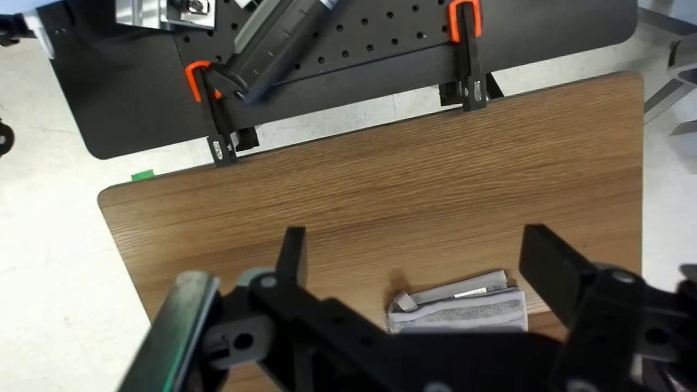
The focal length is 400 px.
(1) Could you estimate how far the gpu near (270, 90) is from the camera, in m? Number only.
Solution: Can't see any gpu.
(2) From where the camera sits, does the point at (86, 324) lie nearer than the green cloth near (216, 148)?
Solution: Not in the image.
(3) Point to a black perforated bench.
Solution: (348, 93)
